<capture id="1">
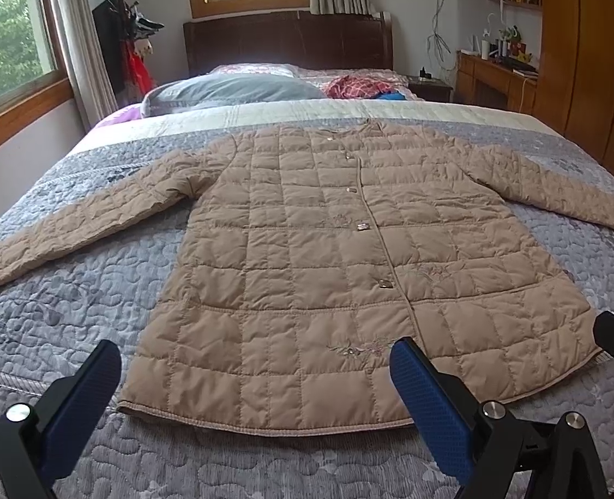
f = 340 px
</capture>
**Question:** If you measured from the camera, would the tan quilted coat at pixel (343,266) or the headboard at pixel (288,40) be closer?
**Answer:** tan quilted coat

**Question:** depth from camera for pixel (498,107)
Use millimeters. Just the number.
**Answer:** 2193

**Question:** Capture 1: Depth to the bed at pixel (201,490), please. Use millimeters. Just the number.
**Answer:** 186

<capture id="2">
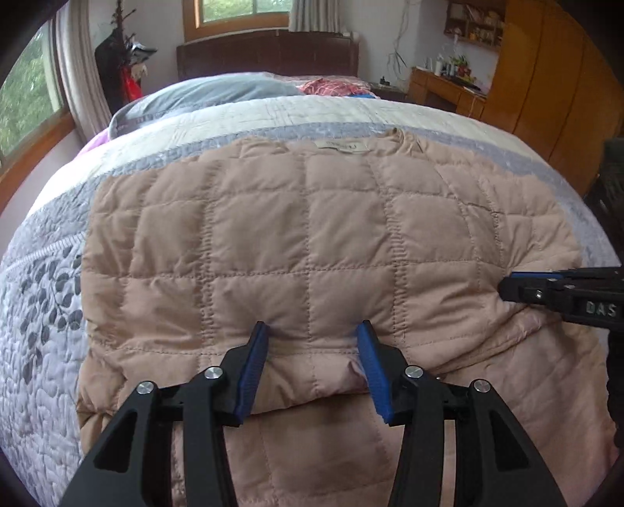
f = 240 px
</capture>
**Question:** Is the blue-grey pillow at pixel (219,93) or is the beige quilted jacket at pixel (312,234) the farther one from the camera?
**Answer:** blue-grey pillow

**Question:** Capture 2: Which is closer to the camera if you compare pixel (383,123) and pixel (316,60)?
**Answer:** pixel (383,123)

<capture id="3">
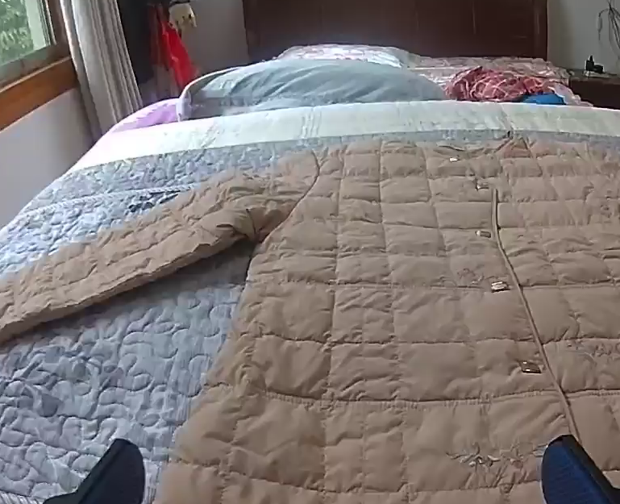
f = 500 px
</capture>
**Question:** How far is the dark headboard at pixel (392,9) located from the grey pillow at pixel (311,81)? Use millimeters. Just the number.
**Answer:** 1739

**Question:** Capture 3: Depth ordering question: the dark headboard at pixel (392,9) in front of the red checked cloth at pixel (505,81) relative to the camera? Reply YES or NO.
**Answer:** NO

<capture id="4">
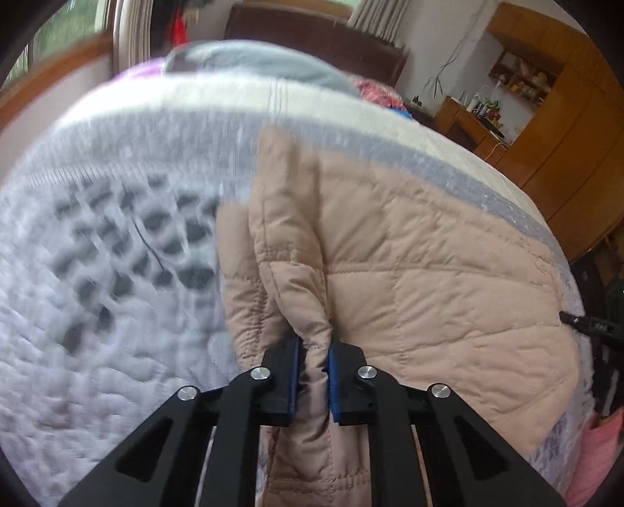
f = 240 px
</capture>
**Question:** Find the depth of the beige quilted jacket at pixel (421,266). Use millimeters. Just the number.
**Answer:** 181

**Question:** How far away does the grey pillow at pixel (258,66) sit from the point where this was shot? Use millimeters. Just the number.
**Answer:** 516

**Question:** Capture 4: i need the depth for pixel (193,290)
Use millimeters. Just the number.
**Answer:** 136

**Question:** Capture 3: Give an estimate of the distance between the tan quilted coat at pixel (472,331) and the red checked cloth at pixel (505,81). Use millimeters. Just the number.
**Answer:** 1662

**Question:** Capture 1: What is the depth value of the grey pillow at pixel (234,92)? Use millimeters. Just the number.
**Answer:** 1076

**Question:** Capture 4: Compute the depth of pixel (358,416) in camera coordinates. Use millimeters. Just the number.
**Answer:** 64

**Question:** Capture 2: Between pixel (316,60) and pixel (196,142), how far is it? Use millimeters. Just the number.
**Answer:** 2286

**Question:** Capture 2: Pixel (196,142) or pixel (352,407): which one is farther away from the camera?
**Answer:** pixel (196,142)

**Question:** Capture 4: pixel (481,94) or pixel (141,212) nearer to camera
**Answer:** pixel (141,212)

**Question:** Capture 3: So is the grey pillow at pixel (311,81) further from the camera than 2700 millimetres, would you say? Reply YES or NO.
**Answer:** NO

